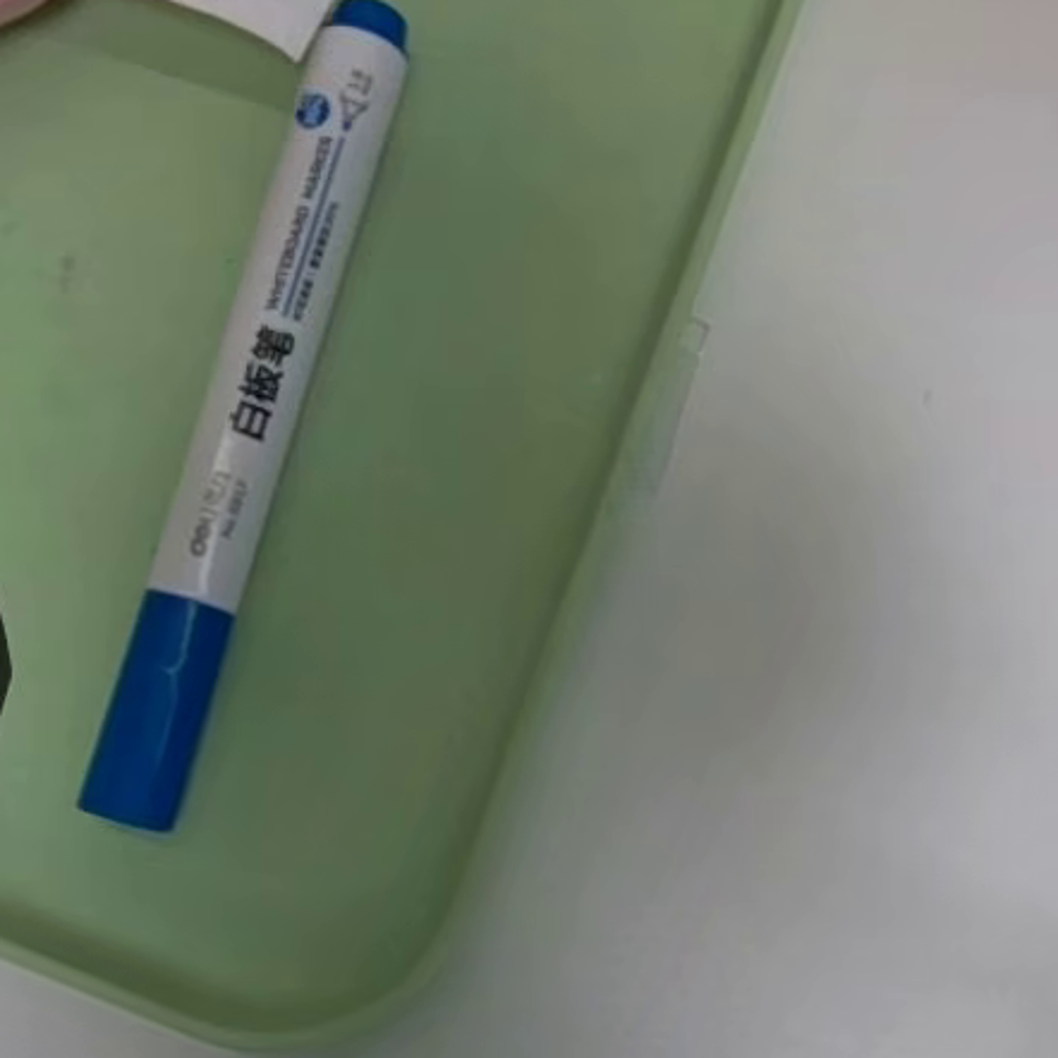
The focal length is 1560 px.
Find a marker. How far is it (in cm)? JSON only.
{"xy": [357, 58], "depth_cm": 25.9}
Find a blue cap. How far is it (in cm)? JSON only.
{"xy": [175, 640], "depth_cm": 25.5}
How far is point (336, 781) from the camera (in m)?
0.263
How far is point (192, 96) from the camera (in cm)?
28.0
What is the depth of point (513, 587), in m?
0.263
